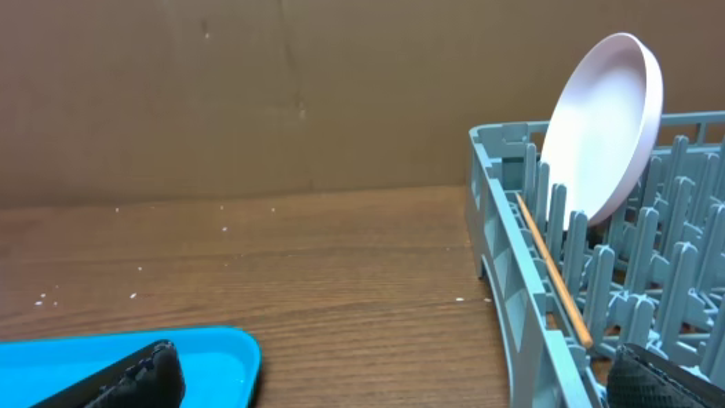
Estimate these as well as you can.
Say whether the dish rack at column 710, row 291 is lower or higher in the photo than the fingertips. Higher.
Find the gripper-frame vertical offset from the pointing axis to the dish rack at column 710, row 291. Down: 0.146 m.
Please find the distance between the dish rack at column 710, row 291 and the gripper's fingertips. 0.375 m.
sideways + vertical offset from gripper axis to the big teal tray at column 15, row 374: Left: 0.308 m, down: 0.206 m.
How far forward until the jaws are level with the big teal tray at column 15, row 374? 0.196 m.
